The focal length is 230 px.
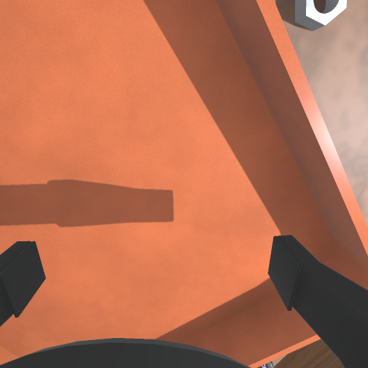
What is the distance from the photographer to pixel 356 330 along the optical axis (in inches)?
2.66

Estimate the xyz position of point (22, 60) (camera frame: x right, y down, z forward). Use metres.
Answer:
(-0.083, -0.063, 0.113)

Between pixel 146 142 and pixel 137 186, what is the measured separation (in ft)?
0.093

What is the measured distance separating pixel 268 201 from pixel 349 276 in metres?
0.071

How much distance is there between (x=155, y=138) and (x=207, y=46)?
0.054 meters

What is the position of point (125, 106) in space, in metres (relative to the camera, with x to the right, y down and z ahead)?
(-0.032, -0.043, 0.125)

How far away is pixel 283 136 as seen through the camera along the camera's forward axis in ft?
0.447

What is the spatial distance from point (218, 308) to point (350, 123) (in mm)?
161

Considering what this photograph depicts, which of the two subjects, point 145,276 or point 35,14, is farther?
point 145,276

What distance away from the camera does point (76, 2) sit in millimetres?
107

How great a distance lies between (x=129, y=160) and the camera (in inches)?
5.34

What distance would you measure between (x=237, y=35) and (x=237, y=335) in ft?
0.650

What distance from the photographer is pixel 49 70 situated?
0.380ft

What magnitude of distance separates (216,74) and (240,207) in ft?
0.272

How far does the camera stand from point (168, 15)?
112 millimetres

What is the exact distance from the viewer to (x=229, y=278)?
0.569 ft

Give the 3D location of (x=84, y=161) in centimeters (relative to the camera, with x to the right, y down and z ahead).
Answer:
(-6.0, -1.4, 13.4)

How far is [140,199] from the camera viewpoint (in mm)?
145

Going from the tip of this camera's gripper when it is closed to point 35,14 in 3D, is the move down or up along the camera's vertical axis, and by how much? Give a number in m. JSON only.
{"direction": "up", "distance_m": 0.116}

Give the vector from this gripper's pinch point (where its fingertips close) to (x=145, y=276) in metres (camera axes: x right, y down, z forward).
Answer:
(-0.016, 0.035, 0.062)

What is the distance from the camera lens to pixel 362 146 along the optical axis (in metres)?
0.147
